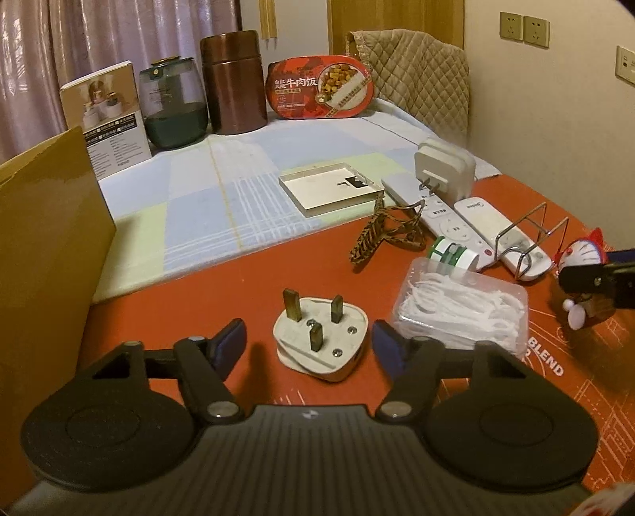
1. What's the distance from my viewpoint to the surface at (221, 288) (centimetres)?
About 21.4 centimeters.
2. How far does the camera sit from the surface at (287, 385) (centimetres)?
About 15.4 centimeters.
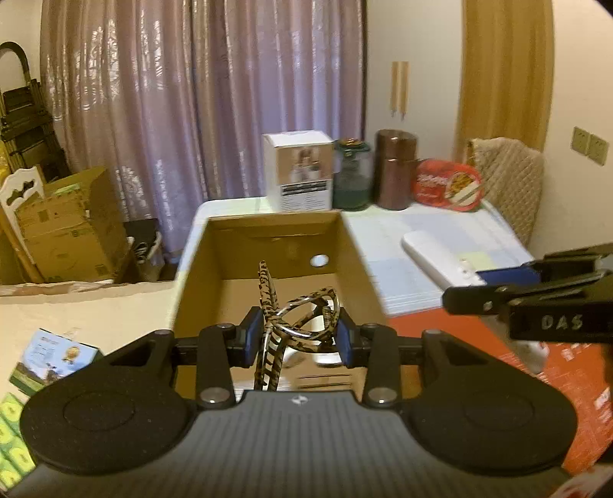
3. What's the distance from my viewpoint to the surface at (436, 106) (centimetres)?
About 79.4 centimeters.
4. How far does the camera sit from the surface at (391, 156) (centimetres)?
About 64.5 centimeters.
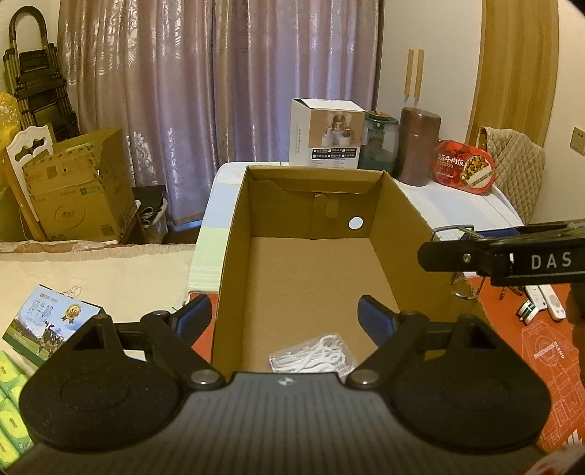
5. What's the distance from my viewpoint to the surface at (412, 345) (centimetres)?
About 7.2 centimeters.
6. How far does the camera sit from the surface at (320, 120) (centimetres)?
About 52.7 centimeters.
